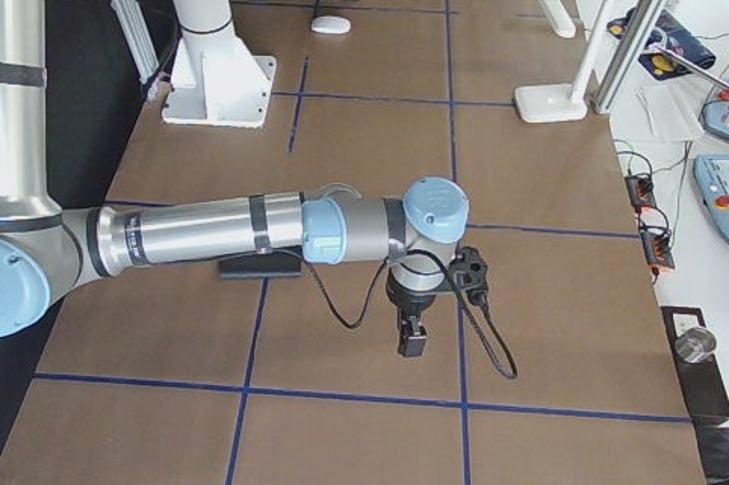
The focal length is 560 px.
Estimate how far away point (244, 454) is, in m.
0.96
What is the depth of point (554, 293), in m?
1.14
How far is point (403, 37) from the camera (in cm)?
162.6
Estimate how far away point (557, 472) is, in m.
0.94
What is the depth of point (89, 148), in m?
1.39
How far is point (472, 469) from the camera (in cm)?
94.7
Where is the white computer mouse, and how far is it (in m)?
(330, 24), 1.631 m
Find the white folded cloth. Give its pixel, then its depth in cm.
(666, 112), 158.3 cm
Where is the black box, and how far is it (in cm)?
(702, 384), 106.8 cm
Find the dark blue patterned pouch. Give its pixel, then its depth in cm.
(664, 33), 176.2 cm
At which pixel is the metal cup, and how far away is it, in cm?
(694, 345), 108.4 cm
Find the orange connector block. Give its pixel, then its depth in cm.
(654, 233), 129.8 cm
